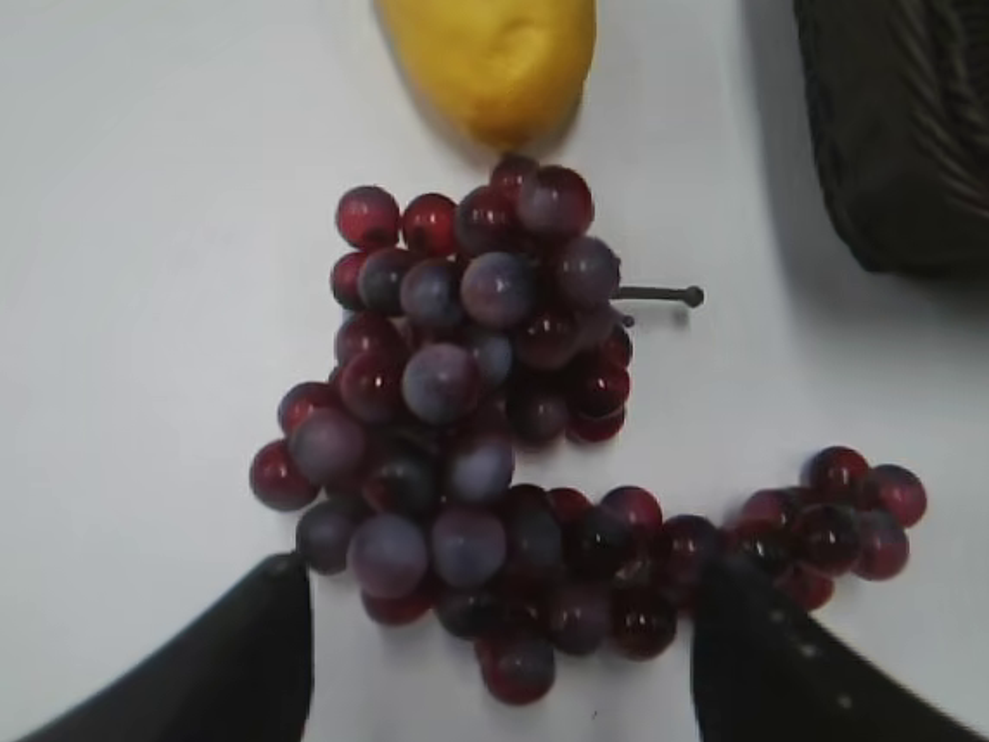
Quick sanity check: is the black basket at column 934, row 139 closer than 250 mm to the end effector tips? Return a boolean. True
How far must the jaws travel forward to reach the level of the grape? Roughly 73 mm.
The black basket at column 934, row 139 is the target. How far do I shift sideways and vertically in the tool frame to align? 94 mm to the right and 59 mm up.
